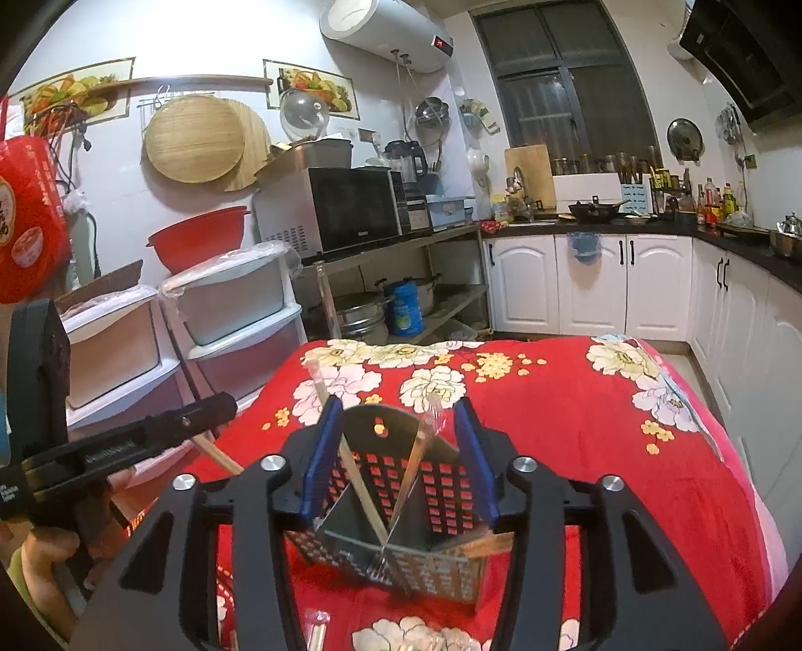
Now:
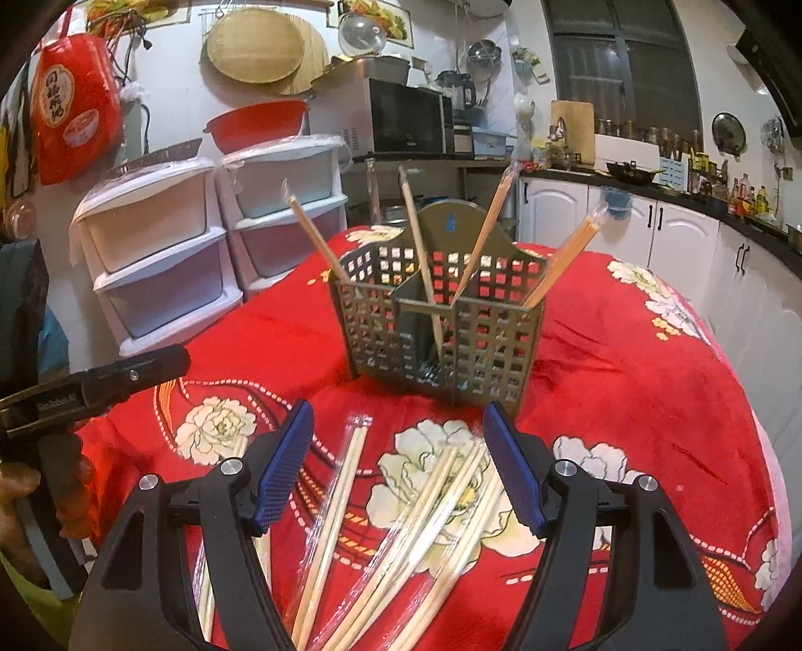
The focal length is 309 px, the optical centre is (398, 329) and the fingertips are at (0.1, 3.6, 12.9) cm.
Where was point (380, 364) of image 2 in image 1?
[331, 561]
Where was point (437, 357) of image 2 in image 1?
[382, 564]
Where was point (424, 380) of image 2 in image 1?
[377, 579]
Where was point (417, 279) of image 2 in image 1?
[351, 495]
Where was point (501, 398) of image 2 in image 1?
[457, 597]
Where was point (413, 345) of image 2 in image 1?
[357, 559]
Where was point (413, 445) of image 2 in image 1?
[370, 644]
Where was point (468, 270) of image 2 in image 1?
[405, 487]
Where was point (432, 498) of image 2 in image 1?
out of view
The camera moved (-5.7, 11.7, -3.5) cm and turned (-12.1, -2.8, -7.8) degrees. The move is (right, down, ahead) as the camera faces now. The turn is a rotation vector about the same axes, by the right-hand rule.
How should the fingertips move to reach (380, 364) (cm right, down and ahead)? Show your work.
In image 1: (331, 561)
Lens distortion: too large to triangulate
Depth ≈ 29.0 cm
Right of the camera = (x - centre x) · depth / focal length = (380 - 398) · 29.0 / 309 = -1.7 cm
Down from the camera = (y - centre y) · depth / focal length = (364 - 329) · 29.0 / 309 = 3.3 cm
Offset = (right, down, depth) - fingertips = (-1.7, 3.3, 29.0) - (0.1, 3.6, 12.9) = (-1.8, -0.3, 16.1) cm
Between the fingers? no
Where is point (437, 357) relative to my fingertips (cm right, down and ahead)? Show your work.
In image 1: (382, 564)
Lens distortion: too large to triangulate
Depth ≈ 29.3 cm
Right of the camera = (x - centre x) · depth / focal length = (437 - 398) · 29.3 / 309 = 3.7 cm
Down from the camera = (y - centre y) · depth / focal length = (357 - 329) · 29.3 / 309 = 2.7 cm
Offset = (right, down, depth) - fingertips = (3.7, 2.7, 29.3) - (0.1, 3.6, 12.9) = (3.6, -0.9, 16.4) cm
Between the fingers? no
